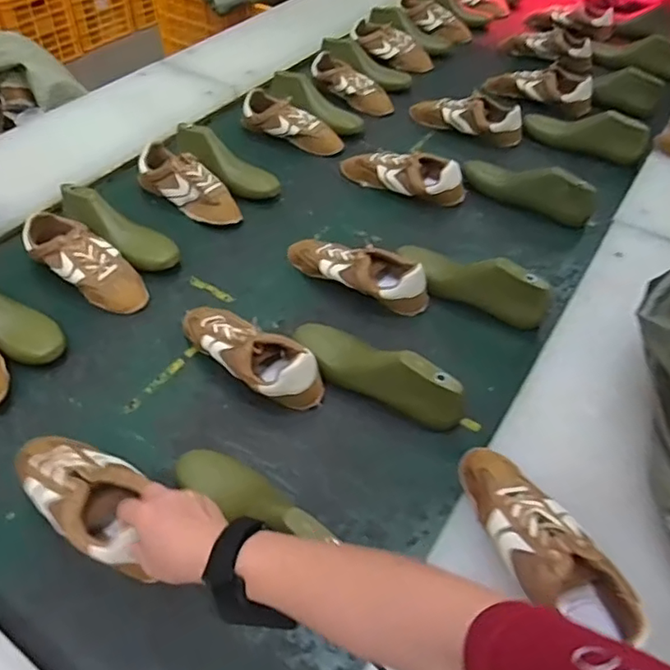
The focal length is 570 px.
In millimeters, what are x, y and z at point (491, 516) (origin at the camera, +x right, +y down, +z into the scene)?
(157, 184, 586)

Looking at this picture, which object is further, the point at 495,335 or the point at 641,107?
the point at 641,107

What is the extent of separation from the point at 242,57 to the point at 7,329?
0.99m

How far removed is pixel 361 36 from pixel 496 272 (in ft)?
3.16

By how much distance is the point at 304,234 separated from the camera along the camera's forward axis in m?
1.03

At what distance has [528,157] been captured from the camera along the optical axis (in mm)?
1300

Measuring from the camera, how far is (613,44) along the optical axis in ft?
5.50

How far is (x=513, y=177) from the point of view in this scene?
1078 millimetres

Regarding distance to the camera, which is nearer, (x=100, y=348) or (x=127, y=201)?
(x=100, y=348)

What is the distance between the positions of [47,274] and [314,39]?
999mm

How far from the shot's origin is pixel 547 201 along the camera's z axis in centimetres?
105.9

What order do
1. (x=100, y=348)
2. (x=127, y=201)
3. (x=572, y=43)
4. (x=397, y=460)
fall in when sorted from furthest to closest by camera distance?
(x=572, y=43)
(x=127, y=201)
(x=100, y=348)
(x=397, y=460)

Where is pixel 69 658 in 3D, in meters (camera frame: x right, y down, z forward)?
(-0.264, 0.320, 0.550)

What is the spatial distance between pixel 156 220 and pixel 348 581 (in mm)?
831

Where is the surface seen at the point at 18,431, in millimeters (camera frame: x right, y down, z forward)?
(-412, 125, 718)

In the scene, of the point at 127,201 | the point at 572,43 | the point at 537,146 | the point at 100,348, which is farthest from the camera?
the point at 572,43

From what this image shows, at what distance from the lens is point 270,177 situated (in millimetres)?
1074

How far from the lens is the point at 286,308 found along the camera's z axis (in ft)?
2.93

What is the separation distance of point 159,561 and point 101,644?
0.646 feet

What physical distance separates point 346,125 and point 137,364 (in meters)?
0.73

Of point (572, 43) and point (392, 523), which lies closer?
point (392, 523)

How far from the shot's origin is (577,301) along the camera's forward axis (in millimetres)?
882

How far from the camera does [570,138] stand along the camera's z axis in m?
1.26
